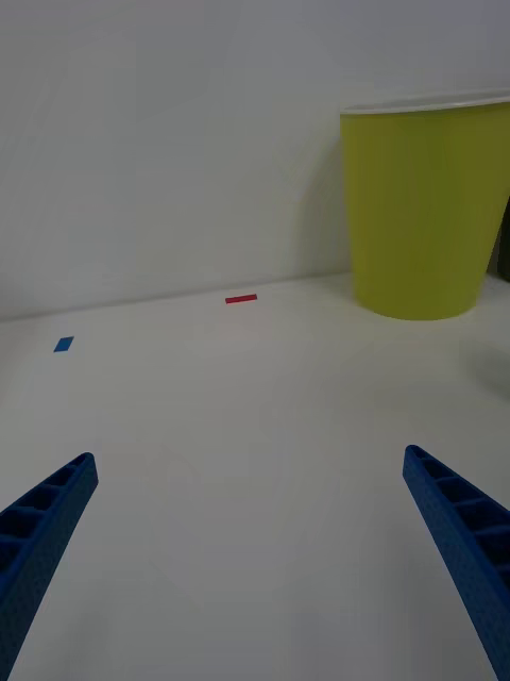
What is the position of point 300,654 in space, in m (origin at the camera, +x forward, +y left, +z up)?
(0.205, -0.023, -0.155)

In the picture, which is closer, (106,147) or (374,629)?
(374,629)

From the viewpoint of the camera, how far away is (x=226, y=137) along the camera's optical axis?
529mm

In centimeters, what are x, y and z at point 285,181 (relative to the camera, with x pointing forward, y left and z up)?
(56.4, -4.3, 21.8)

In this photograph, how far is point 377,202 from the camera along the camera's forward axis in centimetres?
44.4

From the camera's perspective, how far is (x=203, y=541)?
27.1 centimetres

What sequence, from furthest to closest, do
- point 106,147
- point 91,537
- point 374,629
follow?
1. point 106,147
2. point 91,537
3. point 374,629

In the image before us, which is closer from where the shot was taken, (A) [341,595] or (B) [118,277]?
(A) [341,595]

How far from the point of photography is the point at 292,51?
0.488 m

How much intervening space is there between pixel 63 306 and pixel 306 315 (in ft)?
1.206

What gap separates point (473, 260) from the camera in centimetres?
45.9

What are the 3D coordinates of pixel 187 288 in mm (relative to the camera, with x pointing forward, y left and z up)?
(633, 100, 82)

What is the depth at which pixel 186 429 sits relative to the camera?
0.374 metres

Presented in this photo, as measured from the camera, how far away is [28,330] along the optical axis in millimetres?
592

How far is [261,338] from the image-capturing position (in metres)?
0.502

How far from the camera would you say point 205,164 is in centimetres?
54.3

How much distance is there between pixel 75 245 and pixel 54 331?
0.124 m

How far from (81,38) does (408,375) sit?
1.670 feet

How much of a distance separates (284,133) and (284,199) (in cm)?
8.3

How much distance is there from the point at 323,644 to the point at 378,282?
386 mm

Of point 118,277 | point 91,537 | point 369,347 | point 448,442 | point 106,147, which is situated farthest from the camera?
point 118,277

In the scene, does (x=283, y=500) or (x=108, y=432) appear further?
(x=108, y=432)

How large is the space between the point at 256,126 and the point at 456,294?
1.051ft
